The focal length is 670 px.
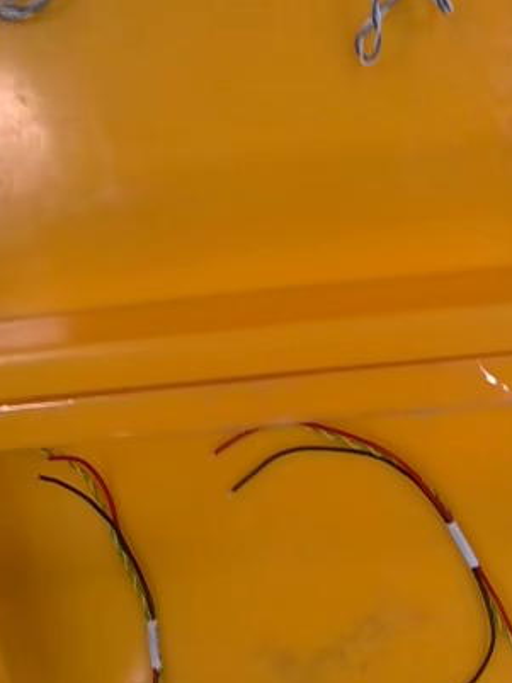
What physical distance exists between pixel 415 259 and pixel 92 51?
14.3 centimetres

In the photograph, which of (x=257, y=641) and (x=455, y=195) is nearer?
(x=455, y=195)

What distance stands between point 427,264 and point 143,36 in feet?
0.442

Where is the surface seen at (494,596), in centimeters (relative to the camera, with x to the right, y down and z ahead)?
(10.5, 11.2, 28.1)

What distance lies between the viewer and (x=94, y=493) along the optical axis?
290 mm

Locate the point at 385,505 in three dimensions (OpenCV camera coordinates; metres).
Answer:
(0.055, 0.070, 0.279)

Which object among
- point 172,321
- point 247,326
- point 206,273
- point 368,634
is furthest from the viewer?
point 368,634

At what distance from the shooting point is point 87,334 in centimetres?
23.4

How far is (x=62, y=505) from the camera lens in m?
0.293

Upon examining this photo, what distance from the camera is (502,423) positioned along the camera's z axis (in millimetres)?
269

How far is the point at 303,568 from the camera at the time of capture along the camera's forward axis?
28.7 cm

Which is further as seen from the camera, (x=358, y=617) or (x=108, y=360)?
(x=358, y=617)

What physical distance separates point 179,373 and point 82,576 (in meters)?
0.138

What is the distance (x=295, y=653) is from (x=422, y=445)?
11.3 centimetres

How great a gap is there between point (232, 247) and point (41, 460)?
0.401 ft

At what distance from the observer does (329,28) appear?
0.249 meters

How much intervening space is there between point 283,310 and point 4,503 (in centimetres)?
15.8

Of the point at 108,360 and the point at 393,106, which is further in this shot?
the point at 393,106

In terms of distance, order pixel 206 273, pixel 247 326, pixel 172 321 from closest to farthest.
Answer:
1. pixel 247 326
2. pixel 172 321
3. pixel 206 273

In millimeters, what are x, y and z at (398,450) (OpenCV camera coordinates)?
(60, 46, 275)

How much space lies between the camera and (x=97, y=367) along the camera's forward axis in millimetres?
215

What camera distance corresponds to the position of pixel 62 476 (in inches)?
11.42

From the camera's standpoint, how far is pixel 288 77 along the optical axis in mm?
253
